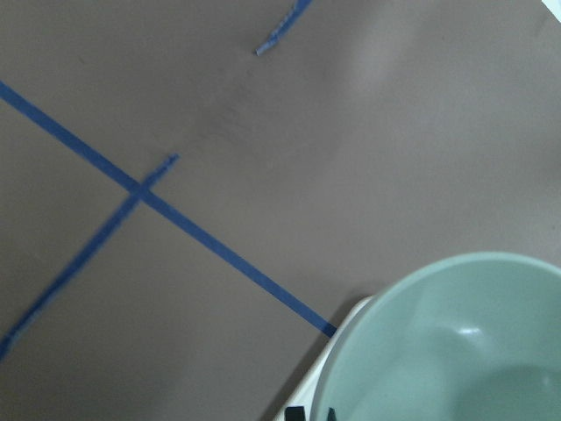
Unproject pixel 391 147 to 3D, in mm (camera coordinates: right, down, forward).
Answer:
(101, -60, 375)

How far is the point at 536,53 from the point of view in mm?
420

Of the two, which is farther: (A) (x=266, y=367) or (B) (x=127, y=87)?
(A) (x=266, y=367)

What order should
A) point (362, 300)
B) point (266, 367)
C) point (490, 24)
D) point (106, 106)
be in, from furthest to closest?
point (490, 24)
point (362, 300)
point (266, 367)
point (106, 106)

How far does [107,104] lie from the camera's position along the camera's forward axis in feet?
1.011

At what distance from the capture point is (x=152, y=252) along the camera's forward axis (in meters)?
0.319

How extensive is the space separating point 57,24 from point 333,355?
0.300 metres

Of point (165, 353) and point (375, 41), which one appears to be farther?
point (375, 41)

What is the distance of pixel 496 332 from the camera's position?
0.199 meters

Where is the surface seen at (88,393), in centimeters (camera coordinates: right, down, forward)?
(-14.5, 13.6, 30.7)

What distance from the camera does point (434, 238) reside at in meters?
0.388

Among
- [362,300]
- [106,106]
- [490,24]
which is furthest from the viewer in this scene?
[490,24]

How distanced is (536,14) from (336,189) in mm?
291

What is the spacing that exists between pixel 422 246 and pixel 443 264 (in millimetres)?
203

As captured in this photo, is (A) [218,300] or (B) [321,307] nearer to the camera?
(A) [218,300]

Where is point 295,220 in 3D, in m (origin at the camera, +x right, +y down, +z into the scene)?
(0.013, 0.007, 0.351)

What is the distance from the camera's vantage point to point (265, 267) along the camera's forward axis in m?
0.344

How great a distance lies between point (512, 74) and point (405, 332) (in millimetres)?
342

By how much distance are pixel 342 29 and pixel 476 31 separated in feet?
0.473

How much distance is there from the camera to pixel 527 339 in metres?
0.196

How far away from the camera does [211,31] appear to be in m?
0.329

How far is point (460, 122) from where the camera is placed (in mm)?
395

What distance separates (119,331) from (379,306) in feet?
0.713
